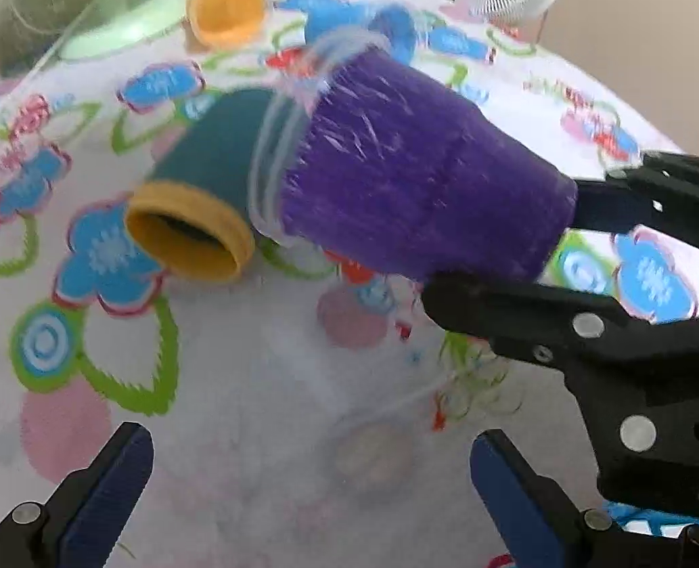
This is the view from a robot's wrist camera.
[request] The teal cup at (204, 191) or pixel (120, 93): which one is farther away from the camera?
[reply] pixel (120, 93)
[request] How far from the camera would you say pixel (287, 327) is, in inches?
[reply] 7.9 inches
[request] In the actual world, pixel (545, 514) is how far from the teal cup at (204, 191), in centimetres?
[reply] 16.8 centimetres
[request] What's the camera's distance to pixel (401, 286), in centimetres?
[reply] 21.6 centimetres
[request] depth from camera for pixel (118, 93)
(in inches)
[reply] 11.9 inches
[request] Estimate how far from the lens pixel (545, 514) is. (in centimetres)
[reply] 7.3 centimetres
